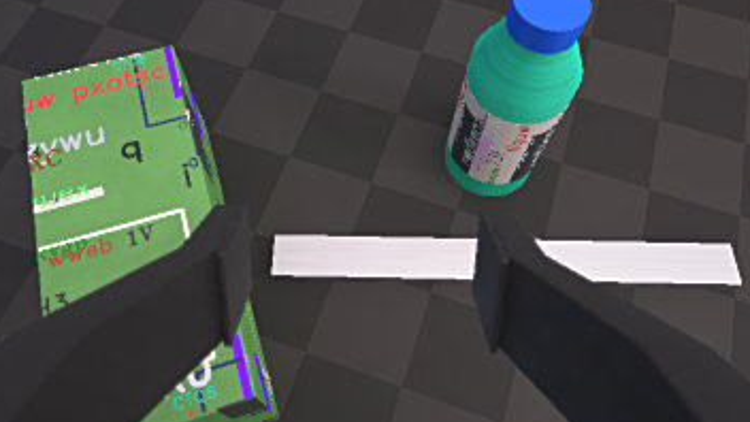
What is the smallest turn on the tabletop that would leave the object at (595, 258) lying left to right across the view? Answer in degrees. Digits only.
0
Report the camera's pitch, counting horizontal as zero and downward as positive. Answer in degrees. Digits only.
65
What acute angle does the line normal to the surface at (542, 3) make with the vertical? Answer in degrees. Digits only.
0
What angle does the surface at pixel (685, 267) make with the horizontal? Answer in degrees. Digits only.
0
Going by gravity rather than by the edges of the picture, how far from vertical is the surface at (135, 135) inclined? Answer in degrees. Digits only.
90
